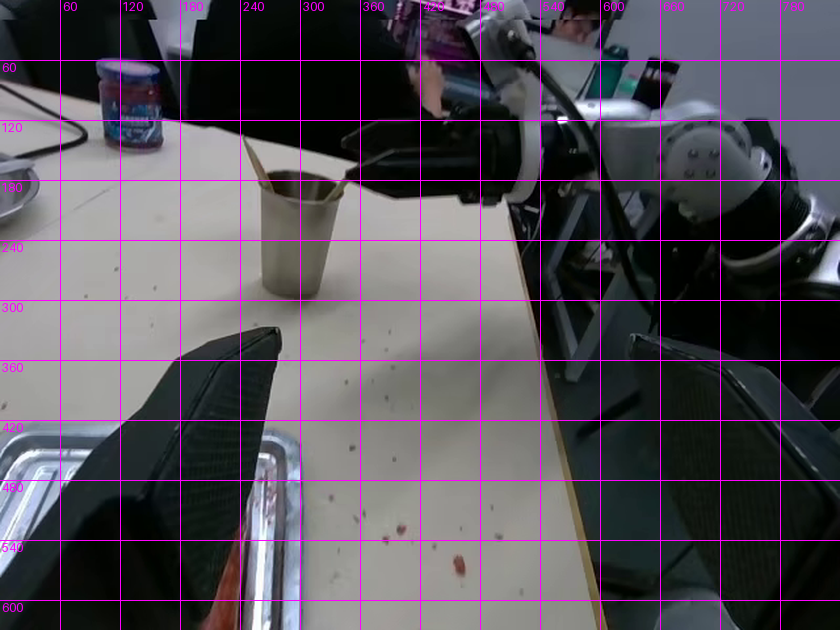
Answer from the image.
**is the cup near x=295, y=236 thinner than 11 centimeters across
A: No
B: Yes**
B

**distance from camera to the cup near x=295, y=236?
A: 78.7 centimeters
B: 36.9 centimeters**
B

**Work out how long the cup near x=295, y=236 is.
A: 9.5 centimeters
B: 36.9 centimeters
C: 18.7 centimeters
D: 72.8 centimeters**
A

